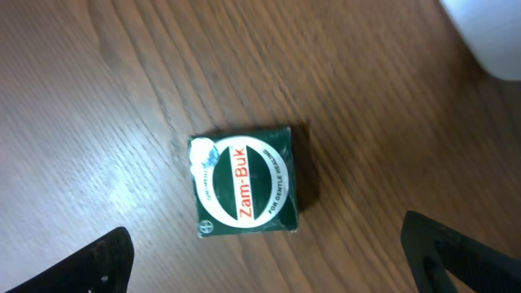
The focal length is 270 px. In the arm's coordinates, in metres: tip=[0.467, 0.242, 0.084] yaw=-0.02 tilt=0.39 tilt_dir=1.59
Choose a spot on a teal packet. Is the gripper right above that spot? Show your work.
Teal packet: pixel (241, 163)
Where the gripper would land: (259, 200)
Gap right in the picture ≈ -0.011 m
Gap up in the picture ≈ 0.021 m
Picture right, in the arm's axes = (cos(yaw), sin(yaw)) = (cos(-0.02), sin(-0.02)) = (1.000, -0.020)
Picture up, in the arm's axes = (-sin(yaw), cos(yaw)) = (0.020, 1.000)
Move = gap right × picture right + gap up × picture up = -0.011 × (1.000, -0.020) + 0.021 × (0.020, 1.000) = (-0.011, 0.021) m
Target = tip + move = (0.467, 0.242) + (-0.011, 0.021) = (0.456, 0.263) m
Length of the move = √((-0.011)² + 0.021²) = 0.024 m
Lined up (within 0.02 m)? 0.024 ≥ 0.02, so no
